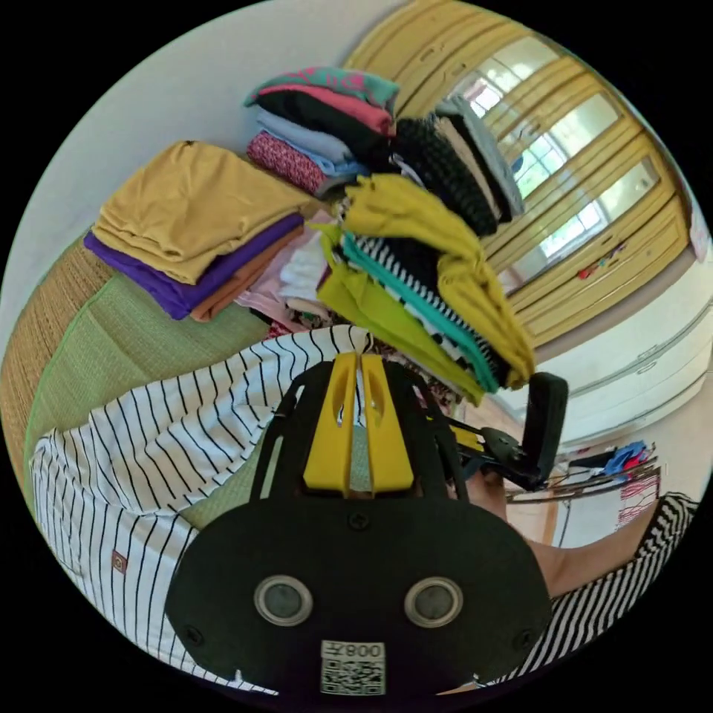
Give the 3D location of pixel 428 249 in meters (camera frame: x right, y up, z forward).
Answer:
(0.097, 0.159, 0.259)

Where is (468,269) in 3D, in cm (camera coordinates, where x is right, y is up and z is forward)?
(16.0, 13.7, 26.6)

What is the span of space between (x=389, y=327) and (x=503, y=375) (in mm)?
236

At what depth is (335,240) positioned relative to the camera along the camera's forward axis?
0.283 m

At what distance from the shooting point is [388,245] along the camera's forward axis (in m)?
0.266

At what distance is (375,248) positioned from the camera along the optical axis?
26.7 cm

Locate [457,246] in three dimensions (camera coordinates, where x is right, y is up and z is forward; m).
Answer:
(0.140, 0.164, 0.251)

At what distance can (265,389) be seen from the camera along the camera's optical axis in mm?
301

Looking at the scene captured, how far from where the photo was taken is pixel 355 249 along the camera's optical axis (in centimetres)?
27.0

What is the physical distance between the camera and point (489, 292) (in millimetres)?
284

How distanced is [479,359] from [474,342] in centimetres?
3.3

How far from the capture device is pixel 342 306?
295 mm

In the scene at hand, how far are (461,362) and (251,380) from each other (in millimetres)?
342

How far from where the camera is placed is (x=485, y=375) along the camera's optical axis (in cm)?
33.4

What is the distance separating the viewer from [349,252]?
0.272 metres
